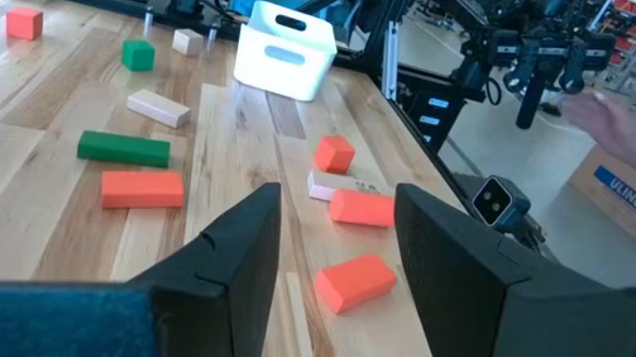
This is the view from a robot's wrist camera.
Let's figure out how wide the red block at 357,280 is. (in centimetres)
Maybe 3.2 centimetres.
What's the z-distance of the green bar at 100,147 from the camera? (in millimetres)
Looks like 352 millimetres.
